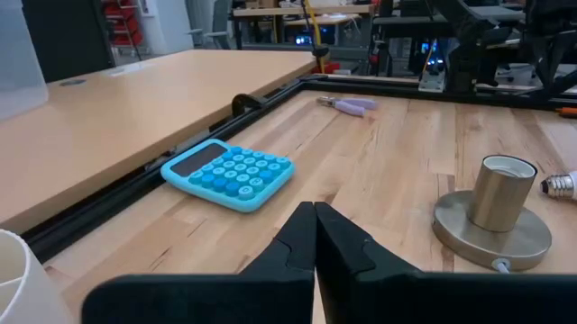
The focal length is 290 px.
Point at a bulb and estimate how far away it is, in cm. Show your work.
Position in the image: (560, 184)
Endpoints: (558, 175), (558, 197)
Apparent size = 197 - 175 = 22 px
Actual size ≈ 2.5 cm
Distance from the camera = focal length · actual size / apparent size = 290 · 2.5 / 22 = 33.0 cm
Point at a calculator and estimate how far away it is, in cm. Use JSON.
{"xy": [231, 175], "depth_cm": 36.0}
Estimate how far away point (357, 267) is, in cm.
6.0
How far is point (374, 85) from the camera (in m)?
0.717
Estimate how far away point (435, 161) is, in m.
0.418
